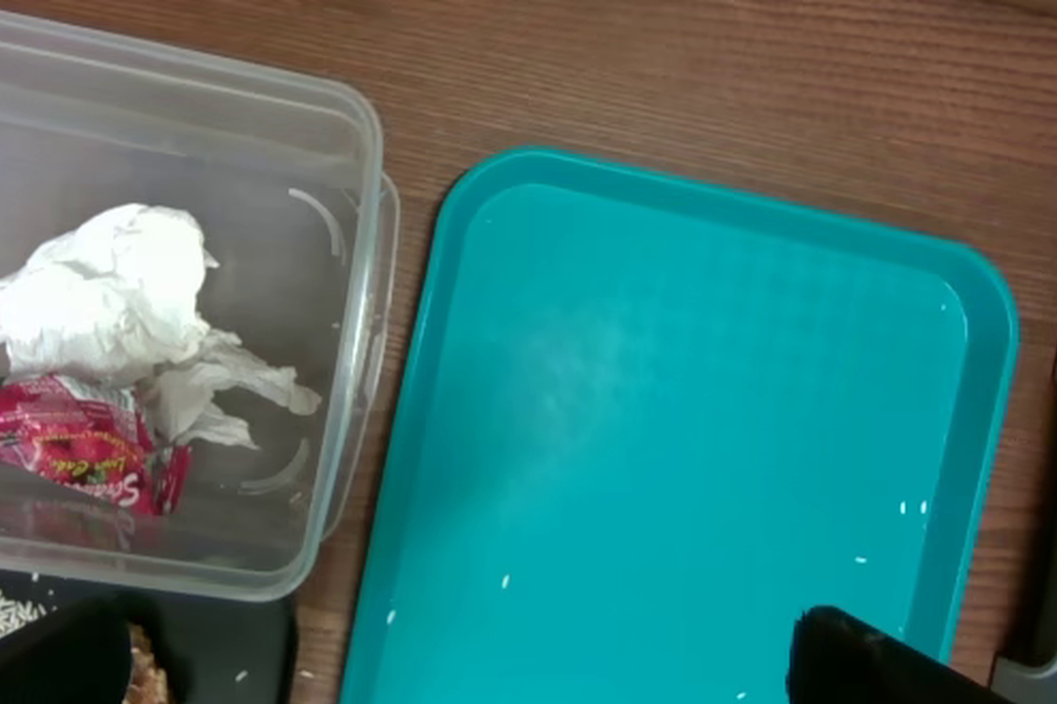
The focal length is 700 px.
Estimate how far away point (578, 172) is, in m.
0.342
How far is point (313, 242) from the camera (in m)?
0.339
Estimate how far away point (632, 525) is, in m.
0.357
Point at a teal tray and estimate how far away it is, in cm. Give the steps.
Position in the image: (709, 377)
Edge pixels: (389, 448), (965, 570)
Size in the image = sqrt((965 - 389)^2 + (570 - 448)^2) = 589 px
Actual size ≈ 30.3 cm
Depth = focal length * actual size / size in the image = 700 * 30.3 / 589 = 36.0 cm
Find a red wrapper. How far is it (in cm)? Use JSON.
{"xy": [58, 426], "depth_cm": 28.7}
